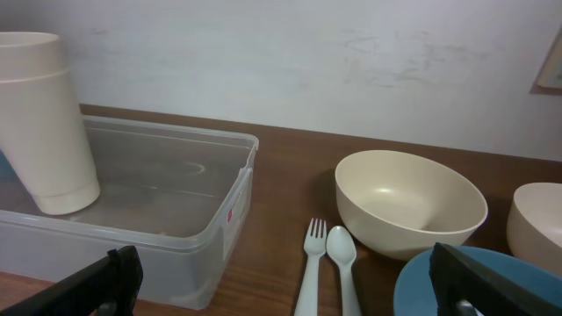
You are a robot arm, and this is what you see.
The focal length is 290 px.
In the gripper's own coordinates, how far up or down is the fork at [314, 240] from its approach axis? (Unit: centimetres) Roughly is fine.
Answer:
15 cm down.
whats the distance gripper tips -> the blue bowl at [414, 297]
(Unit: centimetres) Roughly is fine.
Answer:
19 cm.
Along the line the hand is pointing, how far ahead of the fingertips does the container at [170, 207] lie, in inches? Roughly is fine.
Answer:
10 in.
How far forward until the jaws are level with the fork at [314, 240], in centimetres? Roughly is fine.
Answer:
19 cm.
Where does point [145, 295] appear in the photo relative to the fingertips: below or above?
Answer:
Below.
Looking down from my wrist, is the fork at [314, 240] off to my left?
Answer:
No.
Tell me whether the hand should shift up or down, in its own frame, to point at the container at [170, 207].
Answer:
Down.
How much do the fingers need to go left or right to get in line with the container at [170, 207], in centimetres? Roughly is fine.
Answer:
15 cm left.
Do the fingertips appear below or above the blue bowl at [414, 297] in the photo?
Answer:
Above.
